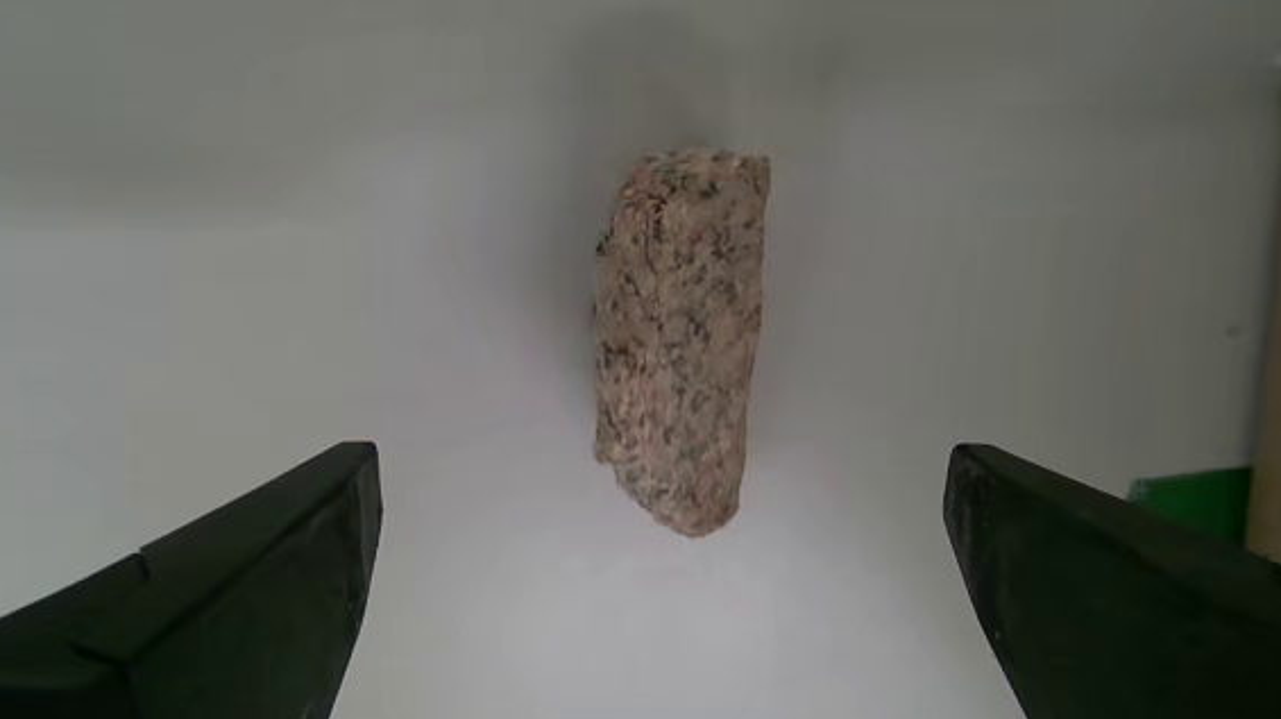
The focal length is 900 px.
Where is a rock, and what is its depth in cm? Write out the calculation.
Pixel: (679, 257)
Edges: (663, 523), (687, 154)
Span in pixels = sqrt((687 - 663)^2 + (523 - 154)^2) = 370 px
True span: about 5.7 cm
Depth = focal length * true span / span in pixels = 900 * 5.7 / 370 = 13.9 cm
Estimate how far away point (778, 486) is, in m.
0.176
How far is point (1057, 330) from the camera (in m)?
0.175
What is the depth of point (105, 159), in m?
0.149
